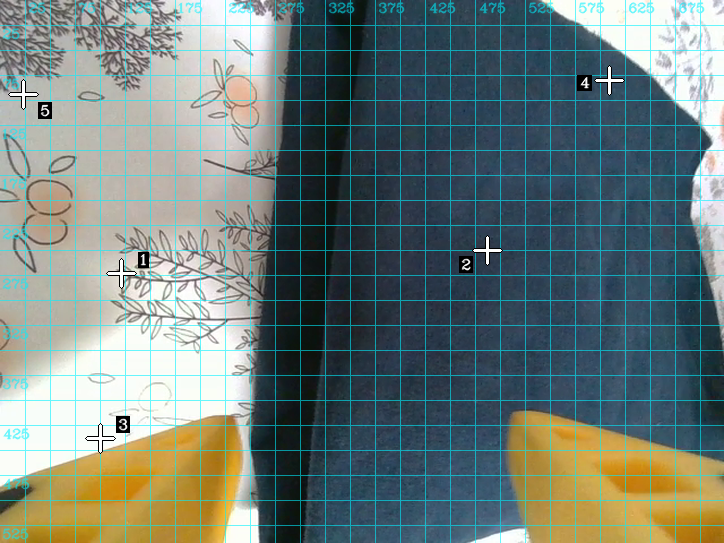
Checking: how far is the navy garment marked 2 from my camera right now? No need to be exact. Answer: roughly 19cm
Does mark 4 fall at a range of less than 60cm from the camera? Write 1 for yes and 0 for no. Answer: 1
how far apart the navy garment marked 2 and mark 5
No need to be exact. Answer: roughly 16cm
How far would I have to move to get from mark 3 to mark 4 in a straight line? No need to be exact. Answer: roughly 29cm
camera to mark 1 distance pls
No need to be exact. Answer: roughly 12cm
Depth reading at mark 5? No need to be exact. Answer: roughly 11cm
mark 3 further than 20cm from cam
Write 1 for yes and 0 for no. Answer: 0
